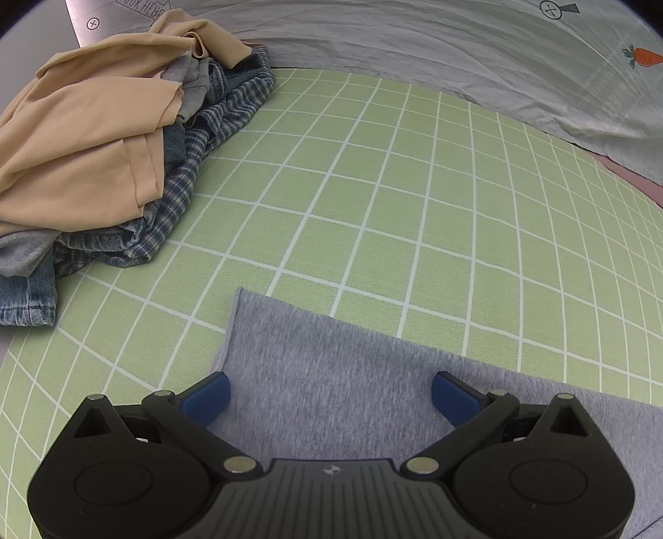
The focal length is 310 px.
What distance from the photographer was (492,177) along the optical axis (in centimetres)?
23.9

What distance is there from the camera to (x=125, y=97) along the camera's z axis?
5.89 inches

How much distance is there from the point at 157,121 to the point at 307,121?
0.521 feet

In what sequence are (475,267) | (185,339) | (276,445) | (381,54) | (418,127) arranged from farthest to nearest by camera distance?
(381,54)
(418,127)
(475,267)
(185,339)
(276,445)

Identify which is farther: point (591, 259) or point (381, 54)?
point (381, 54)

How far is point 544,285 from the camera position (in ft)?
0.614

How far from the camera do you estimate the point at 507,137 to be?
10.95 inches

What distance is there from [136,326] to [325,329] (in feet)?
0.402

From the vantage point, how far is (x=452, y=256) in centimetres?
19.6

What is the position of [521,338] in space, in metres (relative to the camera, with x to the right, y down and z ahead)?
(0.122, 0.023, 0.169)

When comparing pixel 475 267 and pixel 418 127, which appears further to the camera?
pixel 418 127

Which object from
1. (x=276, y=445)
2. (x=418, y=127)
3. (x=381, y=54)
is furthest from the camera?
(x=381, y=54)

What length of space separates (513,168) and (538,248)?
0.103 metres

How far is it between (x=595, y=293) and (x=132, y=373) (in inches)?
13.59

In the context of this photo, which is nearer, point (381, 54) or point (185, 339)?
point (185, 339)

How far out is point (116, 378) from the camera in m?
0.156

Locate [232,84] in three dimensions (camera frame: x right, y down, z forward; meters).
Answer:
(-0.100, -0.225, 0.249)

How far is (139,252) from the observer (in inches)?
7.19

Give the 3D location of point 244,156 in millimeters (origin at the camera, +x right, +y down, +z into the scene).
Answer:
(-76, -130, 246)

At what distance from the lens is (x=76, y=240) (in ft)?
0.559

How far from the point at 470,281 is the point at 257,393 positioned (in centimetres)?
14.7

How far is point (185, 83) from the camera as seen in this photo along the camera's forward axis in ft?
0.661

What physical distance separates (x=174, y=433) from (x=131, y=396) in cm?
11.4
